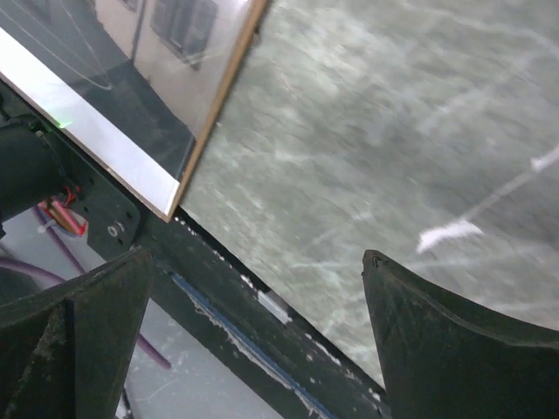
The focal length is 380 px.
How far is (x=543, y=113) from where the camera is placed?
5.37 inches

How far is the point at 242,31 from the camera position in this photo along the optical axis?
17.1cm

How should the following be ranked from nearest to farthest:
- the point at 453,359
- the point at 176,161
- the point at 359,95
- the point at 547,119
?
the point at 453,359
the point at 547,119
the point at 359,95
the point at 176,161

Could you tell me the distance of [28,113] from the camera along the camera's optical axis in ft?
0.94

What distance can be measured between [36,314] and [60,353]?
0.01 meters

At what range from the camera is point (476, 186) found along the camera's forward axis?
161mm

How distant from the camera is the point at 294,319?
27.0 centimetres

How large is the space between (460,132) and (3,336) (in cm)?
15.9

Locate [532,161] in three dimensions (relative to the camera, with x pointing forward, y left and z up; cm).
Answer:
(14.6, -9.7, 1.9)

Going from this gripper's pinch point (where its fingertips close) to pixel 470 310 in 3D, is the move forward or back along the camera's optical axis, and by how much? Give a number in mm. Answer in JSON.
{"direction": "back", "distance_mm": 62}

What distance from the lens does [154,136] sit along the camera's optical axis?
0.23 metres

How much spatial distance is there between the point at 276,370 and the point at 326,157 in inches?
7.82

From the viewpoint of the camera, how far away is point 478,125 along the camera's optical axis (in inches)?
5.85

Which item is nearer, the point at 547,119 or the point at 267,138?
the point at 547,119

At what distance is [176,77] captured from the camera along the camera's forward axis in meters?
0.20

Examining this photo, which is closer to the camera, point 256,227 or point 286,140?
point 286,140

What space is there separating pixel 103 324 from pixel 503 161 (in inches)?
6.07

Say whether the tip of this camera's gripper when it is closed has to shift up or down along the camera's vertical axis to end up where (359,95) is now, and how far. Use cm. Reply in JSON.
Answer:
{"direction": "up", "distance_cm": 6.8}

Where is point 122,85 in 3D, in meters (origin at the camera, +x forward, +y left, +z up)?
(0.227, 0.096, 0.076)

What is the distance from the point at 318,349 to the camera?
271 millimetres

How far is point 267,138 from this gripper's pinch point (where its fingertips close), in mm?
76

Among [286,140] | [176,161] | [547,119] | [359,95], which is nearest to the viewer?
[547,119]

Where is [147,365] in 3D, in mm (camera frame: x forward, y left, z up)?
(453, 160, -188)

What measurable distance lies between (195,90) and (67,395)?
0.16 meters

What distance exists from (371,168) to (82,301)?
0.13 m

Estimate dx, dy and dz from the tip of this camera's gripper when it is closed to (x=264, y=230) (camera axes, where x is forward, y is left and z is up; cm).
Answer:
(8.9, 0.0, 0.5)

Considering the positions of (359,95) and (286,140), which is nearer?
(359,95)
